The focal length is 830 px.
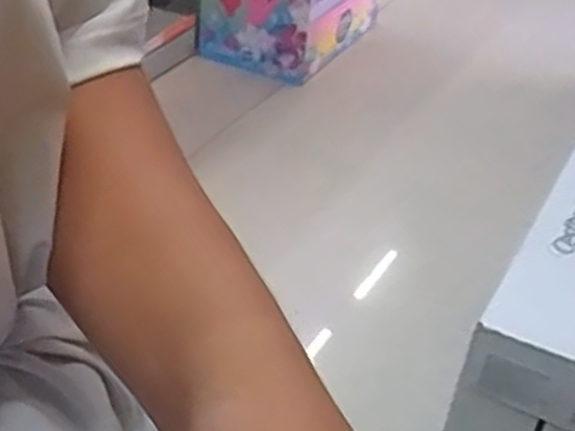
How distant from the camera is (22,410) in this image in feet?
1.021

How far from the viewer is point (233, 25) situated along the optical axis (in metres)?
2.112

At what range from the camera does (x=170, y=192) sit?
304 mm

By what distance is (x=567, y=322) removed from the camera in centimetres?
90.9
